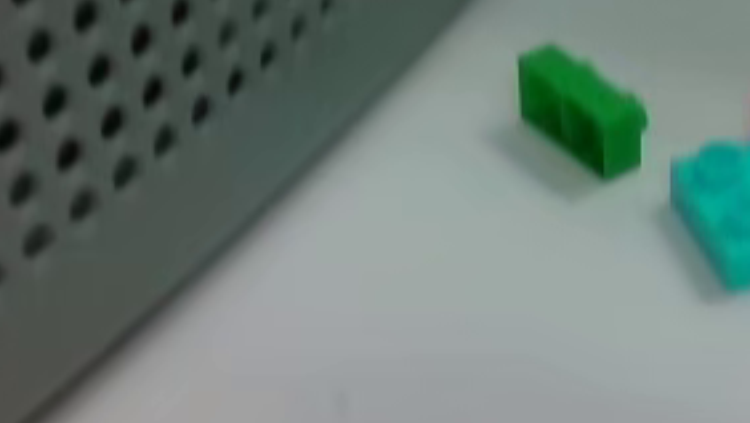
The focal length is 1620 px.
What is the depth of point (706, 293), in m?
0.302
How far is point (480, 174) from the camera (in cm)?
33.9
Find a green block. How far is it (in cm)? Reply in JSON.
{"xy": [567, 102], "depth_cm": 33.5}
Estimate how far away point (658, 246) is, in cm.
31.5
